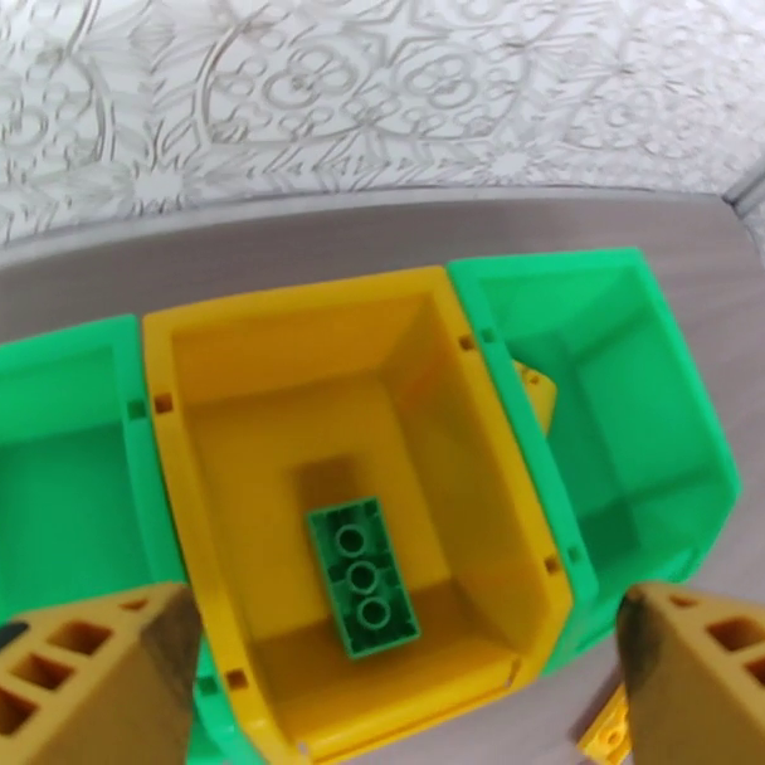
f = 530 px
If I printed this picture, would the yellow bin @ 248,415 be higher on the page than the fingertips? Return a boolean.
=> True
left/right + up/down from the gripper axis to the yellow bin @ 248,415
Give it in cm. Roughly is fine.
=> Left by 7 centimeters, down by 5 centimeters
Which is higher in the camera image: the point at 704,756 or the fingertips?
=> The fingertips
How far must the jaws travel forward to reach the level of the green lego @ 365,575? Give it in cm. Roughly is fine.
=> Approximately 8 centimeters
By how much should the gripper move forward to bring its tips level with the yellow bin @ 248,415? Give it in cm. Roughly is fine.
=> Approximately 14 centimeters
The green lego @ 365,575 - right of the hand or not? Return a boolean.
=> False
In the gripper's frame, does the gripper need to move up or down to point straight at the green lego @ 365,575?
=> Down
